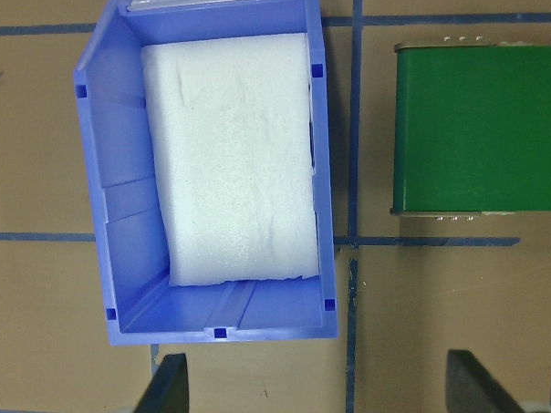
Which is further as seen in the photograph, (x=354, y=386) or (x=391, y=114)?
(x=354, y=386)

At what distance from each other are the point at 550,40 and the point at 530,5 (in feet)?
0.14

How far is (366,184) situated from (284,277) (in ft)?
0.45

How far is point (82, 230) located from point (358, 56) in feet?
1.23

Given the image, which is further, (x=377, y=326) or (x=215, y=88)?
(x=377, y=326)

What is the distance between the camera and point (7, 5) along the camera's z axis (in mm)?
475

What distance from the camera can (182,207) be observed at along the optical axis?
458mm

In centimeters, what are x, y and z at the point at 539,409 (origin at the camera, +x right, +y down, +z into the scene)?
(31.2, 24.1, 49.2)

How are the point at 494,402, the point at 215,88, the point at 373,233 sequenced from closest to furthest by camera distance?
the point at 494,402
the point at 215,88
the point at 373,233

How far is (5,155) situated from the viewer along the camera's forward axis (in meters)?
0.50

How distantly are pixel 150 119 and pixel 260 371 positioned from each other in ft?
1.05

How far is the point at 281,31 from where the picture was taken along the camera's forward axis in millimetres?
427

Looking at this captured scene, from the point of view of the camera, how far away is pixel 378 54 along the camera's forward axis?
1.479ft

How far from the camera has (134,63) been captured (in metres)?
0.43

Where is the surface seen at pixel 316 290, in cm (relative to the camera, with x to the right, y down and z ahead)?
(4.2, 8.6, 43.3)

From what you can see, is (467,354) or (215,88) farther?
(215,88)

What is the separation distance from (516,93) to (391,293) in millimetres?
245

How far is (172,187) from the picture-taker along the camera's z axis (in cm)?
45.5

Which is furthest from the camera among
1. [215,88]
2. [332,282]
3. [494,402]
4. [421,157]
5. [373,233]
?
[373,233]

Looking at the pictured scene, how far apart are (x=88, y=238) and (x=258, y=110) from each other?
25.8cm

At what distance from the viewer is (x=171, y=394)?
0.412ft

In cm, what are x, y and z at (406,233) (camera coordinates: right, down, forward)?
(14.8, 3.1, 47.7)

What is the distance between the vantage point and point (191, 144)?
448mm
